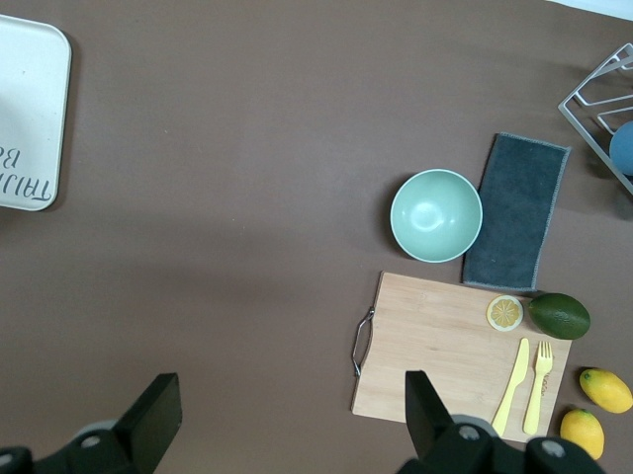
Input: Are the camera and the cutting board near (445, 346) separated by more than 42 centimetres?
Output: Yes.
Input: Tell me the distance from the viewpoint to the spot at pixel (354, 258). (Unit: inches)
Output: 23.4 inches.
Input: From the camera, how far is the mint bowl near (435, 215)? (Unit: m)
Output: 0.581 metres.
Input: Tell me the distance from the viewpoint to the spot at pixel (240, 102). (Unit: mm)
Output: 562 millimetres.
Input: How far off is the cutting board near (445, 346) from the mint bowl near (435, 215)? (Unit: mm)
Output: 208 millimetres.
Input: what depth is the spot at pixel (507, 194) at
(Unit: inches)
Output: 23.2 inches.
